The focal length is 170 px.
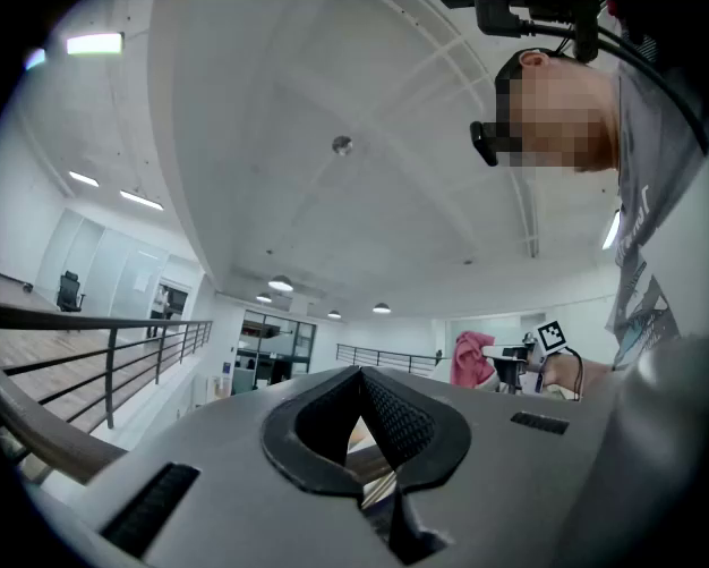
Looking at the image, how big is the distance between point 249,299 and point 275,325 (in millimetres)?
1794

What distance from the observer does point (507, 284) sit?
3364mm

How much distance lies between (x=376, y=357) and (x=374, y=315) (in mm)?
1737

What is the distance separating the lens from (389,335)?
6586 millimetres

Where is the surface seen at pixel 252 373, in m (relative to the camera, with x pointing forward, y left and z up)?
(6.426, 4.528, -3.941)

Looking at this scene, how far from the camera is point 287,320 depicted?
8016mm

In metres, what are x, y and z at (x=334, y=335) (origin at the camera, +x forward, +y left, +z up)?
(9.084, 1.083, -2.783)

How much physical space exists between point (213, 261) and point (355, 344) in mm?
6595

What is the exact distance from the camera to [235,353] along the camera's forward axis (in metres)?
5.989

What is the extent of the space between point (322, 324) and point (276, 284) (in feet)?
18.892

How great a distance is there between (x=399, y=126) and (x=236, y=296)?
760.4 centimetres

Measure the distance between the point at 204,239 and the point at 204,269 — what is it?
4.998ft

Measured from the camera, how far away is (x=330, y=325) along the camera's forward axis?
9.063m

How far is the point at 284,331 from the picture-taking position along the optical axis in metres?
7.843

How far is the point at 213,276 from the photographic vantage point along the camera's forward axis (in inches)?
139.79

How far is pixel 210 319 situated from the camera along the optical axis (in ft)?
18.146

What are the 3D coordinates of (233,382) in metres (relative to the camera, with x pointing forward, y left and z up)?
(5.837, 5.136, -4.181)

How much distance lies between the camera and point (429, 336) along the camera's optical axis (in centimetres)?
532.7
